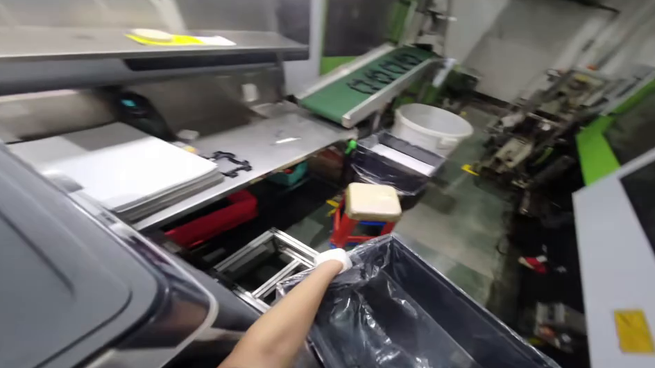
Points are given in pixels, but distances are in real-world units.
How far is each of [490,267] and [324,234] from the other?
1471 millimetres

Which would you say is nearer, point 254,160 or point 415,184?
point 254,160

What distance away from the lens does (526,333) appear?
846mm

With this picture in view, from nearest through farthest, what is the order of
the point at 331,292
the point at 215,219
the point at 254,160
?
the point at 331,292 < the point at 254,160 < the point at 215,219

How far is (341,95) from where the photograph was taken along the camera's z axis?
1.433 meters

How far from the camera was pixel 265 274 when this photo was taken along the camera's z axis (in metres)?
1.356

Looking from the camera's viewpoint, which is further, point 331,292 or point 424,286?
point 331,292

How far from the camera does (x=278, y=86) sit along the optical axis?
5.089 ft

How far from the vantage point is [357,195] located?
1.284m

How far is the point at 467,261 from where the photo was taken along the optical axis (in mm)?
1534

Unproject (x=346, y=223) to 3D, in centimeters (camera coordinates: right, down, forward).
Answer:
(12.2, 31.3, 132.0)

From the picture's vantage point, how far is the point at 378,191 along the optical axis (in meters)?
1.291

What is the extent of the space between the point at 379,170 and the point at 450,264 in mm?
1011

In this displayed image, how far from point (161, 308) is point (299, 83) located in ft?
5.483

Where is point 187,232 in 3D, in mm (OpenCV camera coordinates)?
(-642, 314, 1188)

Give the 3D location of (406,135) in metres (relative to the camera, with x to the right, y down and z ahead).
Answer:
(0.586, -0.462, 1.644)

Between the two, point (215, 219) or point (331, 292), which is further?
point (215, 219)

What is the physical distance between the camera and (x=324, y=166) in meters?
1.829

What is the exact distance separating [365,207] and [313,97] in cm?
89.8

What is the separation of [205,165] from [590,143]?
2.406 m

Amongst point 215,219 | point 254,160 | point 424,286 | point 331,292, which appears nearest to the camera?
point 424,286

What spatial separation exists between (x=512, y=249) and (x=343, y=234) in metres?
1.607

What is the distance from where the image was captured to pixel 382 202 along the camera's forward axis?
1.243 meters
